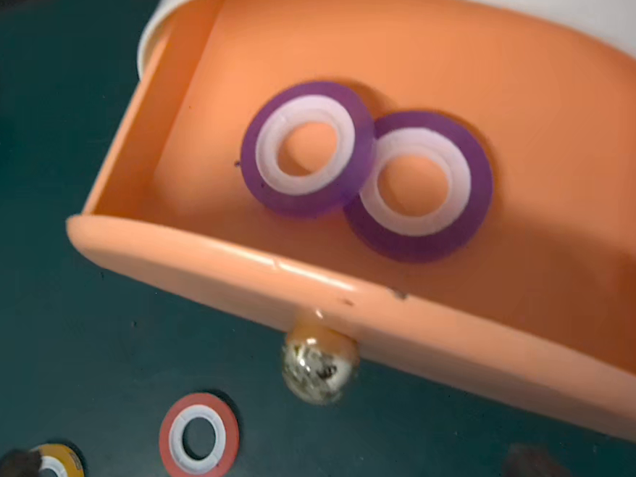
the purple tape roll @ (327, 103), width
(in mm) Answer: 51
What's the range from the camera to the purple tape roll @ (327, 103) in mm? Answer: 188
